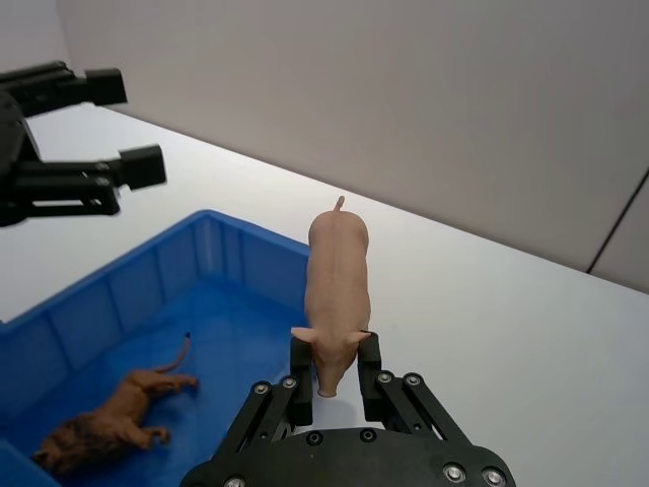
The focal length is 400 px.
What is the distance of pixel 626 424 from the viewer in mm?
323

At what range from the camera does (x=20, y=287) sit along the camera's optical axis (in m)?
0.386

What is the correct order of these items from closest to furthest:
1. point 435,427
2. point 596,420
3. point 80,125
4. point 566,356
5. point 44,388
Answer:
point 435,427 → point 44,388 → point 596,420 → point 566,356 → point 80,125

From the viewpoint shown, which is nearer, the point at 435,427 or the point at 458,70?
the point at 435,427

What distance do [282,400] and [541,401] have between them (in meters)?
0.288

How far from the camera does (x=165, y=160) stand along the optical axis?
25.16 inches

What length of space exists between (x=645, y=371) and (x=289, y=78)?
1.799 feet

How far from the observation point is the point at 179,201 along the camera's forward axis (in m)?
0.544

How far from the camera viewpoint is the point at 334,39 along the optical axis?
52.5 centimetres

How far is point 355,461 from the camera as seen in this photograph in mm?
104

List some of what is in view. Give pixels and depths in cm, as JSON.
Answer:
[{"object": "box floor", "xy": [225, 345], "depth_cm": 34.5}, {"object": "pig", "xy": [337, 275], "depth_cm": 17.5}, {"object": "white table", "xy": [487, 305], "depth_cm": 42.6}]

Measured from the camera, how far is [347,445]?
10.8cm

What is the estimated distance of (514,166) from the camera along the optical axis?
19.05 inches

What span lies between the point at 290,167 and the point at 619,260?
0.472 meters

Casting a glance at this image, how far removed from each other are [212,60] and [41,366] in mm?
522

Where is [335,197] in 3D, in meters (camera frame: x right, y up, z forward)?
(0.019, 0.068, 0.587)

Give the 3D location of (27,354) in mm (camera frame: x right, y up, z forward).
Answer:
(-200, -75, 269)

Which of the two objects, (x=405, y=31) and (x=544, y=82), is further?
(x=405, y=31)
